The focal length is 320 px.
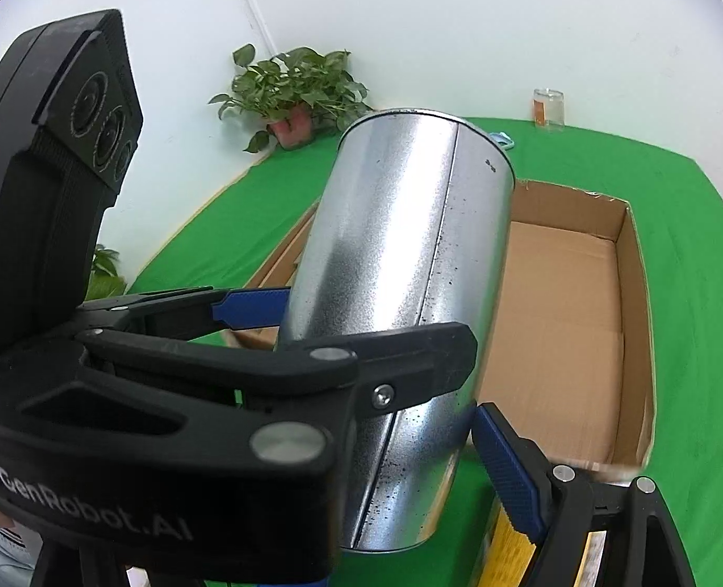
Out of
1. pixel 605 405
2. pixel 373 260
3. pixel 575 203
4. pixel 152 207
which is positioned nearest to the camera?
pixel 373 260

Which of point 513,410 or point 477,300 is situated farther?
point 513,410

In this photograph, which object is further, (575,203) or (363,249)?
(575,203)

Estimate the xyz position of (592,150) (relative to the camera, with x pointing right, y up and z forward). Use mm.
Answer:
(598, 383, 606)

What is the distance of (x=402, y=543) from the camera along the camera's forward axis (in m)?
0.085

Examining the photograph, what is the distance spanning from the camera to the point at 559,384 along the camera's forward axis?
287 millimetres

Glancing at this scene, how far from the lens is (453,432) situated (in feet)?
0.313

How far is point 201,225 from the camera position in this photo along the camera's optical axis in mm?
845

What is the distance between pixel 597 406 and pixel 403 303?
30.7 centimetres

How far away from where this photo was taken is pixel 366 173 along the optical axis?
10.9 cm

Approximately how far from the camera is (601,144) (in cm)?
62.4

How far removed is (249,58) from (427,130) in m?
1.172

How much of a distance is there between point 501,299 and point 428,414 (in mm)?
337

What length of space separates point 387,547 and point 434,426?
4.7cm

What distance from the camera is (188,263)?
0.702m

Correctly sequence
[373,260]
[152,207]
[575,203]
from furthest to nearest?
[152,207], [575,203], [373,260]

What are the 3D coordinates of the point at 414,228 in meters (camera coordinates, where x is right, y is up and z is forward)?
(0.017, 0.021, 0.100)

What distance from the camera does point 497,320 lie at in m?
0.367

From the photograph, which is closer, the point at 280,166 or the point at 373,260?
the point at 373,260

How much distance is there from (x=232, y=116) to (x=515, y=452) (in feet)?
4.109

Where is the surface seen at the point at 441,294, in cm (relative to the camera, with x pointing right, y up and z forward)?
(2.5, 0.0, 9.8)

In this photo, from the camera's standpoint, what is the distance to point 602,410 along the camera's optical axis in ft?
0.815

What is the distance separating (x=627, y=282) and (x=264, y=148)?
1212 millimetres
